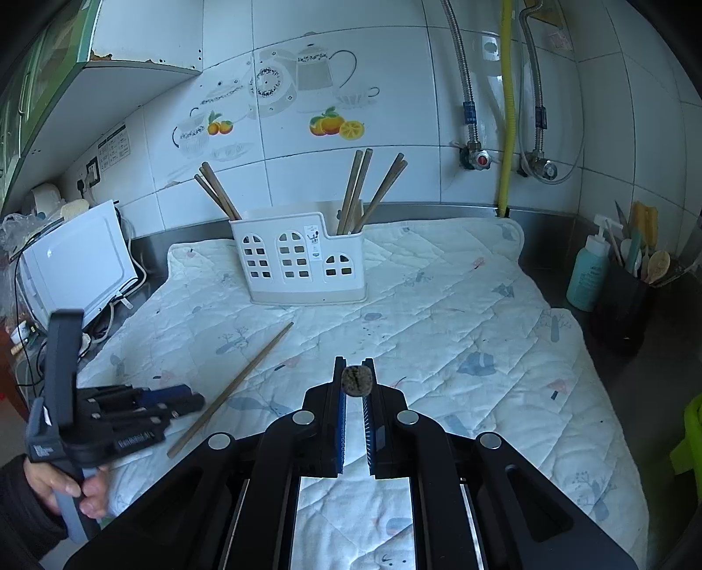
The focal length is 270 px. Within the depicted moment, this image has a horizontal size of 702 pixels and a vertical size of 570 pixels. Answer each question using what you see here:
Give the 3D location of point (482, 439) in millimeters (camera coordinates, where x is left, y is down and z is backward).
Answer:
(-39, 41, -65)

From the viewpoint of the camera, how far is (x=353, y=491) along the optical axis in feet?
0.563

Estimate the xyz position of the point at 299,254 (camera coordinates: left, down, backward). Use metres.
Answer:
(0.071, -0.060, -0.369)

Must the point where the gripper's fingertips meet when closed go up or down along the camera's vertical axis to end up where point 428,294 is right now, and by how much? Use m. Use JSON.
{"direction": "up", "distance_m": 0.042}

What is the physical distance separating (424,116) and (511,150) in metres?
0.166

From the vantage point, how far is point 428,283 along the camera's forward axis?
0.430m

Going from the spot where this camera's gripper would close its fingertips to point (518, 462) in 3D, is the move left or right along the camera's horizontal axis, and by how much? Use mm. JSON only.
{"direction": "right", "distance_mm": 45}

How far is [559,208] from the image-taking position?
1.353 feet

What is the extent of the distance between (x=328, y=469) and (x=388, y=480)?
14.9 centimetres

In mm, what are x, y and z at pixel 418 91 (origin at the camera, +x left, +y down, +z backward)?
(-119, -360, -359)

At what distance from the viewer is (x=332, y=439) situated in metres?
0.074

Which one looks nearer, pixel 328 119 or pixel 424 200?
pixel 328 119

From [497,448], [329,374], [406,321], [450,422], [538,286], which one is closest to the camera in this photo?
[497,448]

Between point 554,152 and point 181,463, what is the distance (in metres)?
0.632

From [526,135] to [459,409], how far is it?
1.536 feet

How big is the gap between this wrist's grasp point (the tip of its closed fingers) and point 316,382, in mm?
161

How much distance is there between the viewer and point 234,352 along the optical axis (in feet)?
1.065

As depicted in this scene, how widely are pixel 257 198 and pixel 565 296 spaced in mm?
627

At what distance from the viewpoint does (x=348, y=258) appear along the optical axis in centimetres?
37.1

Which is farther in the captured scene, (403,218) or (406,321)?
(403,218)

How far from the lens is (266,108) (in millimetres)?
403

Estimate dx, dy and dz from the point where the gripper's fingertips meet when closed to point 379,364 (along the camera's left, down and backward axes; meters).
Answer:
(-0.031, 0.037, -0.161)

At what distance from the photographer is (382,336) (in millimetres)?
332

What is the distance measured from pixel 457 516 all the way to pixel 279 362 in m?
0.289

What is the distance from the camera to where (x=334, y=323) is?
1.191ft

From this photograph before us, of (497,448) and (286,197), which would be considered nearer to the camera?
(497,448)

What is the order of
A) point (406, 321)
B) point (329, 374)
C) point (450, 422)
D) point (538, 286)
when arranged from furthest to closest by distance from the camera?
point (538, 286) → point (406, 321) → point (329, 374) → point (450, 422)
